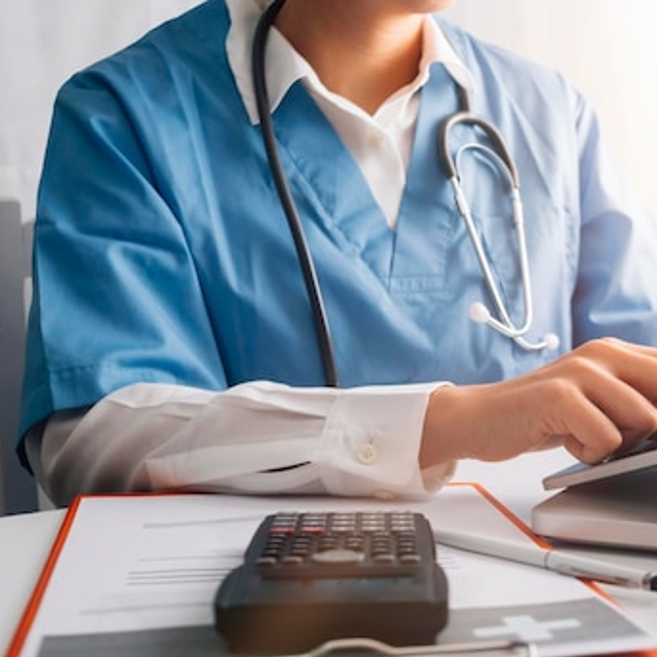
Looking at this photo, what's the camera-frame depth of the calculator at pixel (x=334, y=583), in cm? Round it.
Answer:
Approx. 60 cm.
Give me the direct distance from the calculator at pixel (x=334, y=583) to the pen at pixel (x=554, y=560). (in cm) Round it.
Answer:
Approx. 11 cm.
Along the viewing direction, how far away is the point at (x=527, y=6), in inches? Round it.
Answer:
Approx. 61 in.
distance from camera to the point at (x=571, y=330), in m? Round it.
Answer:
Approx. 1.31 m.
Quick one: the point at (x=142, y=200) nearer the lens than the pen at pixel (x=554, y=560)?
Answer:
No.
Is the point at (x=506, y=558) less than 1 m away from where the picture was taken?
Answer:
Yes.
